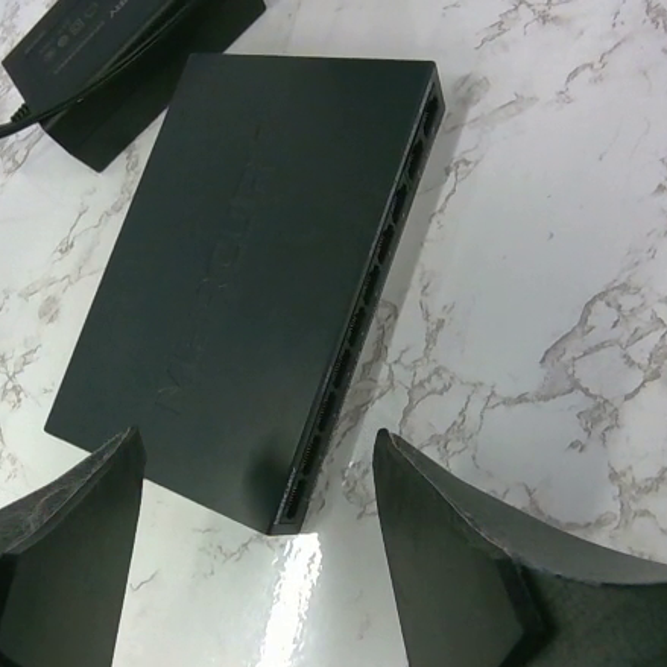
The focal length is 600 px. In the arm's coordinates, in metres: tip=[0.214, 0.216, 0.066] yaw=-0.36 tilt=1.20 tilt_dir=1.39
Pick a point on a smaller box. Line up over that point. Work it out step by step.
Smaller box: at (82, 49)
Going straight down, the gripper lands at: (309, 466)
Offset right in the picture ≈ -0.084 m
Offset up in the picture ≈ 0.173 m
Picture right, in the arm's axes = (cos(yaw), sin(yaw)) = (cos(-0.36), sin(-0.36)) = (0.936, -0.352)
Picture up, in the arm's axes = (-sin(yaw), cos(yaw)) = (0.352, 0.936)
Move = offset right × picture right + offset up × picture up = -0.084 × (0.936, -0.352) + 0.173 × (0.352, 0.936) = (-0.018, 0.191) m
Target = tip + move = (0.214, 0.216) + (-0.018, 0.191) = (0.196, 0.407) m
Length of the move = √((-0.018)² + 0.191²) = 0.192 m
Lined up before moving (within 0.02 m)? 0.192 ≥ 0.02, so no
